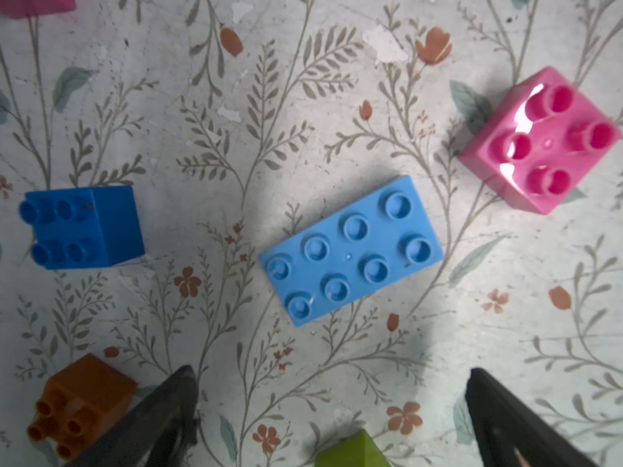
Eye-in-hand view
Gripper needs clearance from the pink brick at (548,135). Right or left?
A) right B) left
B) left
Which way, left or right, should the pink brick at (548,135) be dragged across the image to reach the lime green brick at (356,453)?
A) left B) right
A) left
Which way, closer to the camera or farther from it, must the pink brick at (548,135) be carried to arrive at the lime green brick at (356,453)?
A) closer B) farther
B) farther
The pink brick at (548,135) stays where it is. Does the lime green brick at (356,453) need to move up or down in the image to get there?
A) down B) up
B) up
